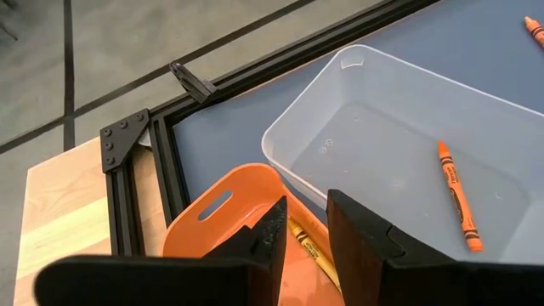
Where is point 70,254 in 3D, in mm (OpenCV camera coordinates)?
(-207, 100, 276)

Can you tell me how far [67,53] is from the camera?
1.951 m

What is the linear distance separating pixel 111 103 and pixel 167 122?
5.150 ft

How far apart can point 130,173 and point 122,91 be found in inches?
62.77

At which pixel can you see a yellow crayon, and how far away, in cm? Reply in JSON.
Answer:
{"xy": [308, 246], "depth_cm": 22.1}

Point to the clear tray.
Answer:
(297, 119)

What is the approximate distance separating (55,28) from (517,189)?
291.2 centimetres

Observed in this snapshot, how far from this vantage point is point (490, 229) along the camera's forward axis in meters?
0.206

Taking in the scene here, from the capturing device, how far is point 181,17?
6.046 ft

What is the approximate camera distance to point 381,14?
0.319m

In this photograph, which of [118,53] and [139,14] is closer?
[118,53]

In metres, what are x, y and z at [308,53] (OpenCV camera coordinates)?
(0.040, -0.119, 0.320)

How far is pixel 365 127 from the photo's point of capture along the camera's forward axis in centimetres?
26.8

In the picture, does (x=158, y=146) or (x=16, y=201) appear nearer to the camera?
(x=158, y=146)

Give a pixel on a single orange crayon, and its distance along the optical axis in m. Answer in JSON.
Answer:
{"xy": [456, 191], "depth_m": 0.218}

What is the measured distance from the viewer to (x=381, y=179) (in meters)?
0.242

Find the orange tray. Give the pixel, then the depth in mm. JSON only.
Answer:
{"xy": [223, 216], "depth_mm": 230}

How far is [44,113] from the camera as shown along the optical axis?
171.1cm

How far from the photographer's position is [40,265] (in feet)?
0.909

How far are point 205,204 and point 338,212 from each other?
144 mm

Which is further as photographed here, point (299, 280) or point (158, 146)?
point (158, 146)
